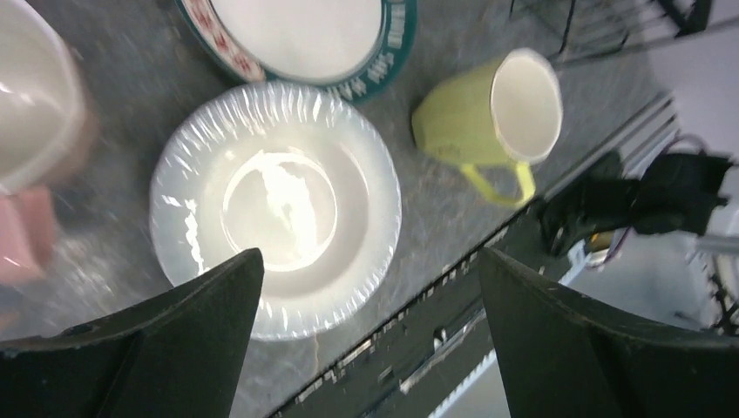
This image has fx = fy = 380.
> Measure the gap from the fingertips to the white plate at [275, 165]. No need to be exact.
About 17 centimetres
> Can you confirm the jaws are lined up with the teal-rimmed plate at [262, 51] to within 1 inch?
No
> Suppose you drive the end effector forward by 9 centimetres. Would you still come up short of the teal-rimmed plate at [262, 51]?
Yes
